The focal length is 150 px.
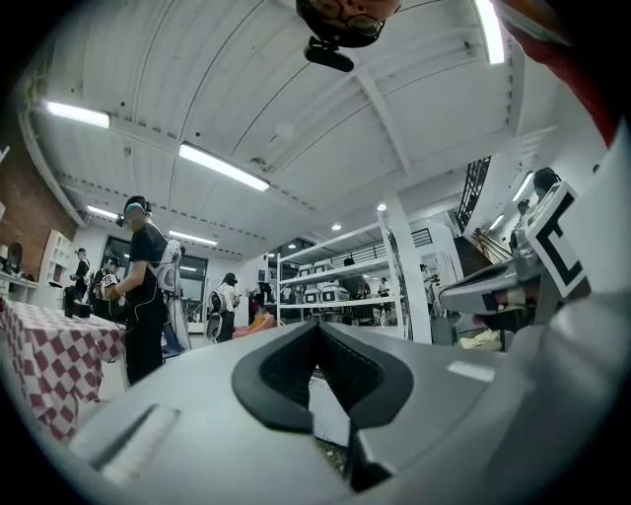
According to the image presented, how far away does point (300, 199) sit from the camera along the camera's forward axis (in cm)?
273.0

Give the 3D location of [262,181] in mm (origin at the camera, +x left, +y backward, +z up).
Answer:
(662, -1755, 869)

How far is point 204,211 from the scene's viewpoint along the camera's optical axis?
2678 mm

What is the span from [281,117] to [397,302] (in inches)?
91.56

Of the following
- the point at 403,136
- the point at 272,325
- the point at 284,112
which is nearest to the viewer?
the point at 284,112

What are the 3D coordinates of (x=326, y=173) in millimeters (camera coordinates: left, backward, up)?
(-199, -2172, 1201)

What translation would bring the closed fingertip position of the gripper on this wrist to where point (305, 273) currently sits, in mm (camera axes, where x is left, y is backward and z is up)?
(163, -2385, -363)

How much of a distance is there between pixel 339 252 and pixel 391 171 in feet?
5.48

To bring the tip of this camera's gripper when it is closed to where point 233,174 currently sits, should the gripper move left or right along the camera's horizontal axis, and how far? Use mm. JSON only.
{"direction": "left", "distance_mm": 987}

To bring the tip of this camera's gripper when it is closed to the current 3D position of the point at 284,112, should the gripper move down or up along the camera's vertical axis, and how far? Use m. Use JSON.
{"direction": "up", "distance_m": 1.546}

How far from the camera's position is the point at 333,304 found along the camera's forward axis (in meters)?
1.81

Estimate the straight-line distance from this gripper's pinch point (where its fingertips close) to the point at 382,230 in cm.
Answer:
168.8

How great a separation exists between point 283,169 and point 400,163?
1.85 metres

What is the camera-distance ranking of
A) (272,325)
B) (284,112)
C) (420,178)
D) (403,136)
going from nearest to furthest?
(284,112)
(403,136)
(420,178)
(272,325)

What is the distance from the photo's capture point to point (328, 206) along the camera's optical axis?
2.92 m

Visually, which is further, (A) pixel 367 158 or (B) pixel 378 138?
(A) pixel 367 158

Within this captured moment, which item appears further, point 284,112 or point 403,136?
point 403,136

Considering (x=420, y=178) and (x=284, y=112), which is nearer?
(x=284, y=112)

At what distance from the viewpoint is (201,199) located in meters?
2.35

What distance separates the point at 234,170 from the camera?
149.9 centimetres

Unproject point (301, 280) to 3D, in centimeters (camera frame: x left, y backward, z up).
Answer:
(21.2, -236.8, -50.9)

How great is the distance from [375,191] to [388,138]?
0.92m

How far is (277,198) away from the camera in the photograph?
2382 millimetres

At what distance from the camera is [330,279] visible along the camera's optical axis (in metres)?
2.45

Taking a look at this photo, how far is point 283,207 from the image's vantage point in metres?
2.93

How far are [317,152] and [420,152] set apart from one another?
158.4cm

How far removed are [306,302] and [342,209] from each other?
1781mm
